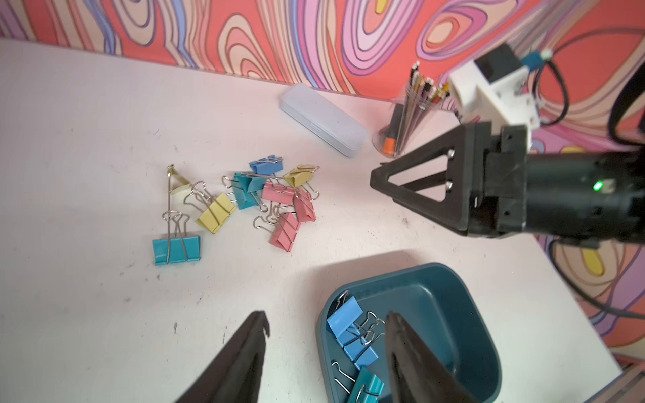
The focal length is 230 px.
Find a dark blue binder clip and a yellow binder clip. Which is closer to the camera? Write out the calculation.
Dark blue binder clip: at (267, 165), depth: about 39.7 cm
Yellow binder clip: at (218, 209), depth: about 33.4 cm
Comparison: 33.4 < 39.7
Closer: yellow binder clip
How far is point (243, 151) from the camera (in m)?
0.420
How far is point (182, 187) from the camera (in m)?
0.338
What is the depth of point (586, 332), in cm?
46.4
